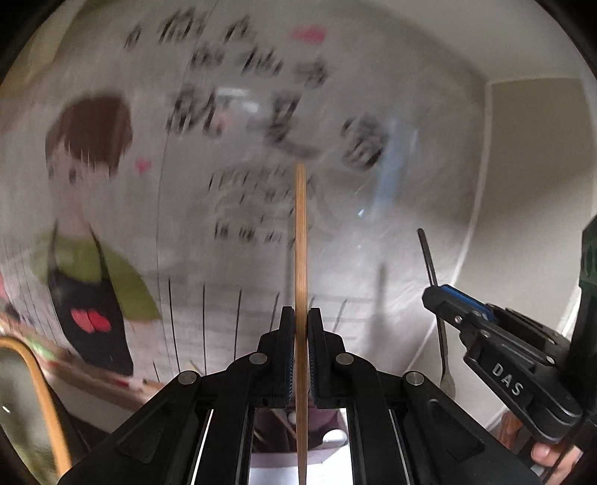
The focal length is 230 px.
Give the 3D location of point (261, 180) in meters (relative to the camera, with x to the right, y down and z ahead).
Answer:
(-0.033, -0.064, 0.198)

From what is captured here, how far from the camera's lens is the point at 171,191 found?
185 mm

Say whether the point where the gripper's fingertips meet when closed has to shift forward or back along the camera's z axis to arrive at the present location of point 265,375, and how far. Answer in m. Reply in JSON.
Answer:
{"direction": "back", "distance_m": 0.060}

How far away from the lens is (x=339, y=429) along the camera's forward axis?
28.7 centimetres

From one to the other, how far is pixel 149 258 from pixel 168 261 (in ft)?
0.07

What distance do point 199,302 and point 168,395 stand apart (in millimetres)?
186

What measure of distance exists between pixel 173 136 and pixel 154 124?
0.03 meters

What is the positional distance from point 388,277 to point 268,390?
8.90 inches

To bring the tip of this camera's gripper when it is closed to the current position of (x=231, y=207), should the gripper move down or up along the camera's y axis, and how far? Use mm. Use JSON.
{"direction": "up", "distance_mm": 75}

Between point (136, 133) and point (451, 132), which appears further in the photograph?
point (451, 132)

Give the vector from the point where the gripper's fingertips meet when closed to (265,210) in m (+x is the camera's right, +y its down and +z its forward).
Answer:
(-0.030, -0.072, 0.077)

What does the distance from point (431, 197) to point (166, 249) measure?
297 mm

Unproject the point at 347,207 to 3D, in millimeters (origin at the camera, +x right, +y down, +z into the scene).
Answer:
(49, -43, 221)

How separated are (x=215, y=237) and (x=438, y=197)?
0.25 m

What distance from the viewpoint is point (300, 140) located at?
0.627 feet

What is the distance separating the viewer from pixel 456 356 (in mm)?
261

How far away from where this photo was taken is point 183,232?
0.656 ft

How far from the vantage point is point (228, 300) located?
23.2 centimetres

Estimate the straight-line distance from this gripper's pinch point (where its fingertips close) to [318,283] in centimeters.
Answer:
11.4

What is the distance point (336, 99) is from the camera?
0.597 ft

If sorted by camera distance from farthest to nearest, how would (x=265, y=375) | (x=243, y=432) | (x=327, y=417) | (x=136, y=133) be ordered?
(x=327, y=417) → (x=136, y=133) → (x=265, y=375) → (x=243, y=432)

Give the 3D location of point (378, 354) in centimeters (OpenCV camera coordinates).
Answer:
(12.0, 15.5, 30.4)

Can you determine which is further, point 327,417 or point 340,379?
point 327,417

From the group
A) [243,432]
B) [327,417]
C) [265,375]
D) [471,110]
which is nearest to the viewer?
[243,432]

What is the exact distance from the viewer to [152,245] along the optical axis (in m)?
0.20

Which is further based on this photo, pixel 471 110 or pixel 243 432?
pixel 471 110

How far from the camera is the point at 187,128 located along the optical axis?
168 millimetres
